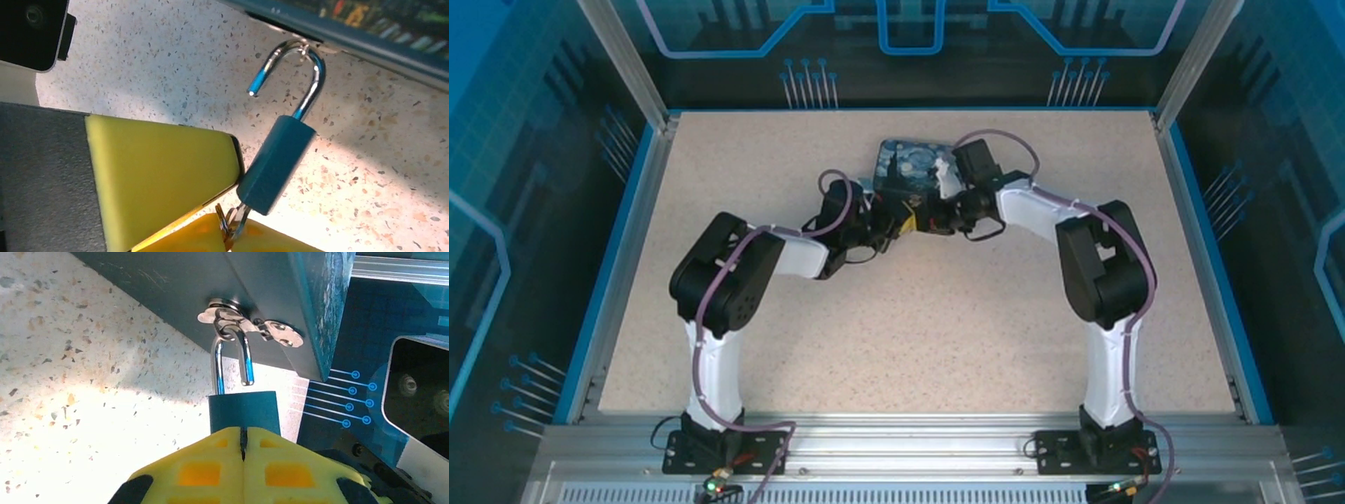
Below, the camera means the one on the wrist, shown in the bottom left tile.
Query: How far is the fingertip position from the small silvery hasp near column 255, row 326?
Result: 38 millimetres
